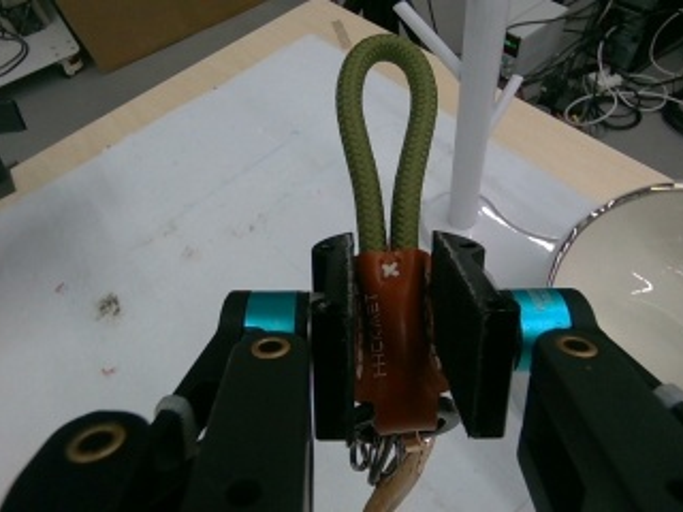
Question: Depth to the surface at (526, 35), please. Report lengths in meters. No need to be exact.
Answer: 1.30

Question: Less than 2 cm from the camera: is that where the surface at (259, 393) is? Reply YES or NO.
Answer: NO

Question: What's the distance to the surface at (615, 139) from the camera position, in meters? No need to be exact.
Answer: 1.24

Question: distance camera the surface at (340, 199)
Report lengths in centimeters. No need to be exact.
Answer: 39

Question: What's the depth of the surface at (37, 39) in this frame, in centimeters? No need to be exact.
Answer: 169

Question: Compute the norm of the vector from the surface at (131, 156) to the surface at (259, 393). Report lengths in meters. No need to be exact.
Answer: 0.46

